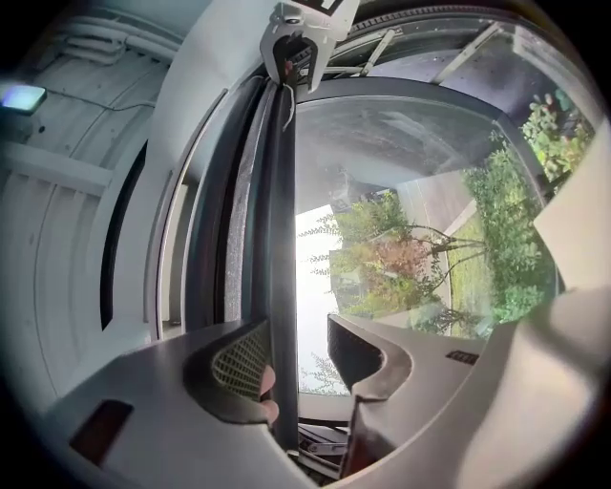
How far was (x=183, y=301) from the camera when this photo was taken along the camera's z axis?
0.121 metres

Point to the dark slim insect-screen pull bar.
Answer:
(280, 239)

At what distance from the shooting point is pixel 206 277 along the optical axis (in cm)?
13.2

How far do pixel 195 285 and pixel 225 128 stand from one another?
0.232 m

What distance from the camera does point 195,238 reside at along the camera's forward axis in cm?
13.7

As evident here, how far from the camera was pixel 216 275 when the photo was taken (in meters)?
0.139

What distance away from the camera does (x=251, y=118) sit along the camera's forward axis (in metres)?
0.197

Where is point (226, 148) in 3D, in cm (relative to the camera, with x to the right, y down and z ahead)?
(-10.9, -13.7, 16.9)

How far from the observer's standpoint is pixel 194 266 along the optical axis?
5.13 inches

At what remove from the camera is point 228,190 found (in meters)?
0.161

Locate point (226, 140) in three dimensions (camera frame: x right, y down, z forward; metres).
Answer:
(-0.114, -0.154, 0.172)

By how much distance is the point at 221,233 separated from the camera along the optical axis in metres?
0.149
